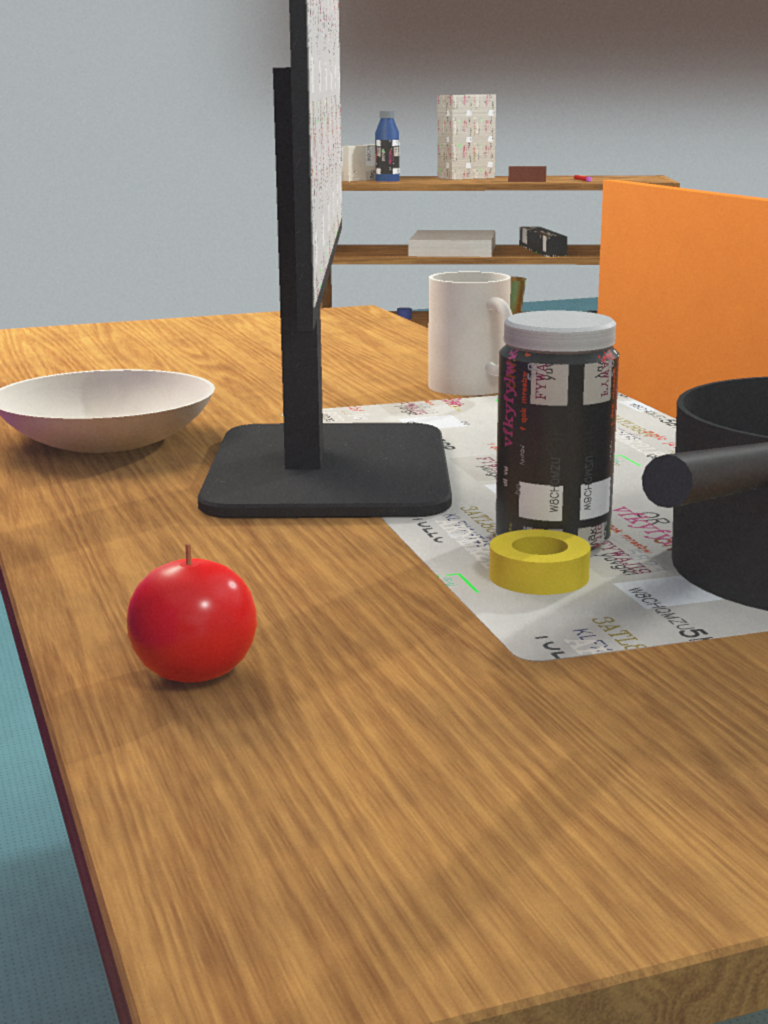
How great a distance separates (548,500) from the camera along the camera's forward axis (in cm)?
78.4

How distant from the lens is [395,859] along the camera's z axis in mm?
490

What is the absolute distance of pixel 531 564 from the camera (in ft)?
2.414

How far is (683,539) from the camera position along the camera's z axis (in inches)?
29.90

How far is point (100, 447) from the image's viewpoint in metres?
1.011

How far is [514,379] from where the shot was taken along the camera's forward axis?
0.775 metres

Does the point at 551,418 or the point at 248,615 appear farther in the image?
the point at 551,418

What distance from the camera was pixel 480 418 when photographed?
1128 mm

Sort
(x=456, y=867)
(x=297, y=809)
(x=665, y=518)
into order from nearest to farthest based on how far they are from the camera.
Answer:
(x=456, y=867)
(x=297, y=809)
(x=665, y=518)

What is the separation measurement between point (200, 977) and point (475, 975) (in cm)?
8.8

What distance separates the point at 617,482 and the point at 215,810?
50.0 cm

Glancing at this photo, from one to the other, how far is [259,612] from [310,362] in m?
0.258

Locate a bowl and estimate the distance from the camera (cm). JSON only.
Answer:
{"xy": [104, 402], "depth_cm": 112.7}

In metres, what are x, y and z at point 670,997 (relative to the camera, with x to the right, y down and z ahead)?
(0.093, 0.158, 0.435)

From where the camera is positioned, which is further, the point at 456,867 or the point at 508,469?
the point at 508,469

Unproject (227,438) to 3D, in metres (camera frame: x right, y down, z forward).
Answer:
(-0.120, -0.057, 1.031)

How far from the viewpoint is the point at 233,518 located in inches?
34.38

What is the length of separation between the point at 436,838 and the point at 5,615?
2052 mm
